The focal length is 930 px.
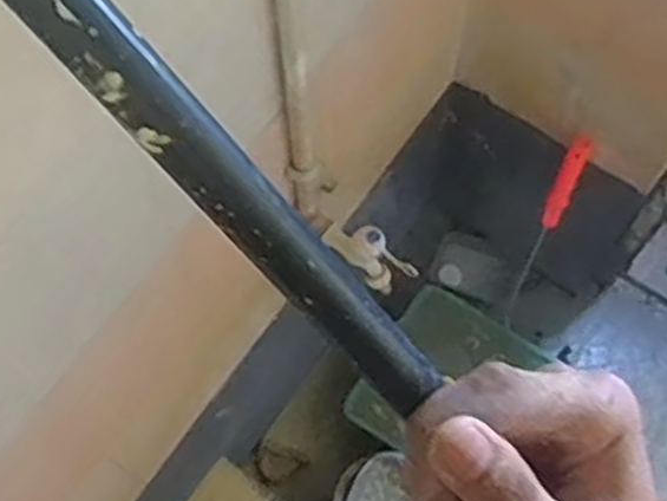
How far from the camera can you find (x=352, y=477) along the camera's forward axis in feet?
5.313

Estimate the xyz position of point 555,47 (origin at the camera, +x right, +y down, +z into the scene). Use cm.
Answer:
(30.0, -27.4, 126.9)

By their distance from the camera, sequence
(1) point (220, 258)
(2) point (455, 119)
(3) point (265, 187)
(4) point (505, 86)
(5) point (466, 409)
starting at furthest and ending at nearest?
(2) point (455, 119)
(4) point (505, 86)
(1) point (220, 258)
(5) point (466, 409)
(3) point (265, 187)

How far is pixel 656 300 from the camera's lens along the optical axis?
1935 mm

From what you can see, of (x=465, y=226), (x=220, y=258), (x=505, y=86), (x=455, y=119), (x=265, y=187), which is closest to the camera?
(x=265, y=187)

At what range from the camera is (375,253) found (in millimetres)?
1139

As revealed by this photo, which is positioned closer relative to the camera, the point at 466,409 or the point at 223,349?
the point at 466,409

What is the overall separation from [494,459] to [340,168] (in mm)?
1058

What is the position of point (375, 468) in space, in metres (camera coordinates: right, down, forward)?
(0.074, 0.383, 1.632)

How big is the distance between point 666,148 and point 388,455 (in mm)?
692

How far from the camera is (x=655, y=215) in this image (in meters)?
1.621

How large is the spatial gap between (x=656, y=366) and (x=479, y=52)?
91.3 cm

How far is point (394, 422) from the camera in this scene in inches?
69.56

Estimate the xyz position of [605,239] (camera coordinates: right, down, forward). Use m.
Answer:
(0.538, -0.022, 1.862)

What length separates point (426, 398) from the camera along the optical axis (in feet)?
0.946

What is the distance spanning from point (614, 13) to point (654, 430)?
0.951m

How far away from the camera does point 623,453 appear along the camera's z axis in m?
0.307

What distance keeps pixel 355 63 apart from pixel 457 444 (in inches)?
39.40

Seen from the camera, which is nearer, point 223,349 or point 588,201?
point 223,349

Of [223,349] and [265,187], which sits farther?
[223,349]

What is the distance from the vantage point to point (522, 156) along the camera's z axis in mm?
1724

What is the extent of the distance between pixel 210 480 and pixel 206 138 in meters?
1.391

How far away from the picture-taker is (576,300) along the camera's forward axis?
1.939 meters
